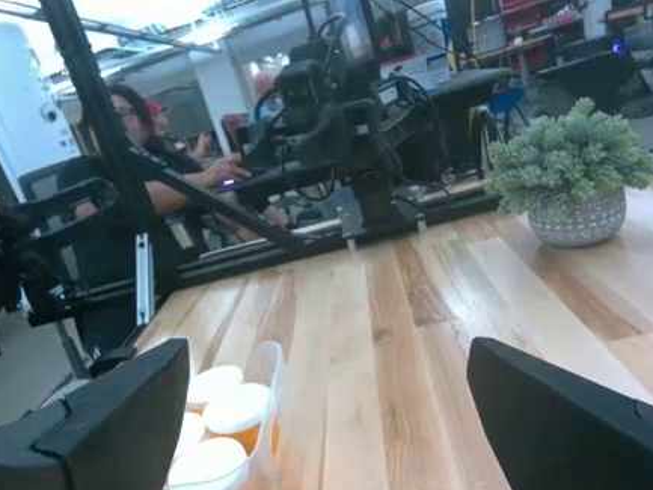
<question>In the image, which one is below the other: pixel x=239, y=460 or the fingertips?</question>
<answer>Pixel x=239, y=460.</answer>
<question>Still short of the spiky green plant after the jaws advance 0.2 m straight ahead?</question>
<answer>Yes.</answer>
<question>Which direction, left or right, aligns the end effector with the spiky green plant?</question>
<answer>Right.</answer>
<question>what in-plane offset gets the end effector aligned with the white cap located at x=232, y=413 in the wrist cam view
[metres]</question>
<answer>0.043 m left / 0.132 m down.</answer>
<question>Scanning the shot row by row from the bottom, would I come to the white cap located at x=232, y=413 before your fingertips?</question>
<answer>Yes.</answer>
